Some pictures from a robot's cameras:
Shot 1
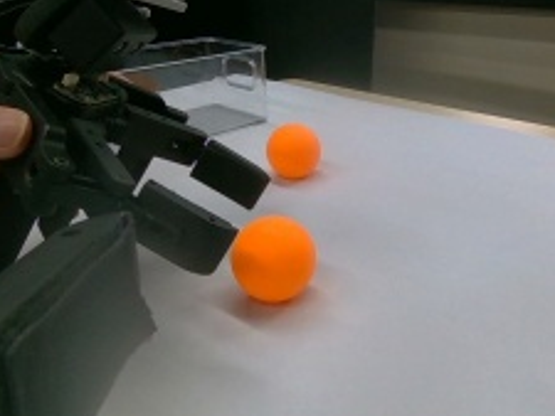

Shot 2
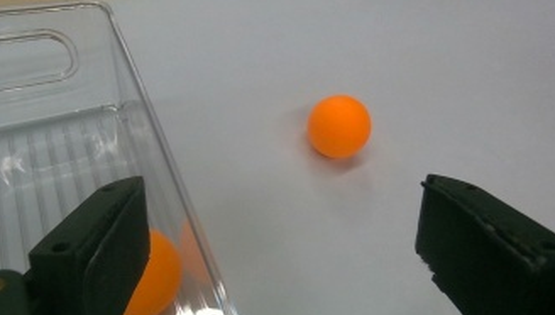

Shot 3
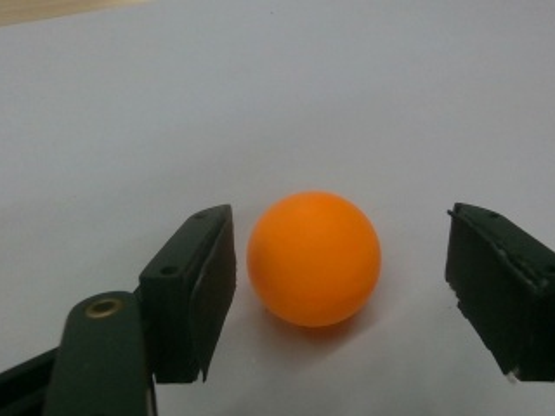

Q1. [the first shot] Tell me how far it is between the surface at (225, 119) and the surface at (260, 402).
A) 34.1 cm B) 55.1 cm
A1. A

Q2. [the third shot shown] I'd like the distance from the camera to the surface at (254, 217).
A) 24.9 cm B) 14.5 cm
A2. B

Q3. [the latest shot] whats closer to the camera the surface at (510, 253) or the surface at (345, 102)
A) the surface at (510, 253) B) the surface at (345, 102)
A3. A

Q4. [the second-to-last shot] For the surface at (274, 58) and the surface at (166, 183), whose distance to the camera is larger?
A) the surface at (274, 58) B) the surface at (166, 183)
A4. A

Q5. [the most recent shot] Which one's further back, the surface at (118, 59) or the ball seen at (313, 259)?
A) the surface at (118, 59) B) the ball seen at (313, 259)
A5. A

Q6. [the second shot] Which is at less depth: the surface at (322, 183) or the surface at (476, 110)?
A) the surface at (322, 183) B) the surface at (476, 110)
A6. A

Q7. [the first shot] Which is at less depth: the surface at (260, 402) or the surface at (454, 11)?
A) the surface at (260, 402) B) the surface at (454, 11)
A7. A

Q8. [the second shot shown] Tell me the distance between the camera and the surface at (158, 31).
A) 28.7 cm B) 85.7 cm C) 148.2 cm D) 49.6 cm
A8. A

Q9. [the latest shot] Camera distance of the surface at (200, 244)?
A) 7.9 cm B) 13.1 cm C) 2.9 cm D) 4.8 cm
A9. A

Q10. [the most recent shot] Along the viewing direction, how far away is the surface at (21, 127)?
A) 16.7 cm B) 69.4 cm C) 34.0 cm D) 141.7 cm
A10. A

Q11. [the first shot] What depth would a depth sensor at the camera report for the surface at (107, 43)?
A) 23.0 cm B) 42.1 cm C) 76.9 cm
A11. A

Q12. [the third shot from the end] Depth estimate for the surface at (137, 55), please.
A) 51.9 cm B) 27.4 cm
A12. A

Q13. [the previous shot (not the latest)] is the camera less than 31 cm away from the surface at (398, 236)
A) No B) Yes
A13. B

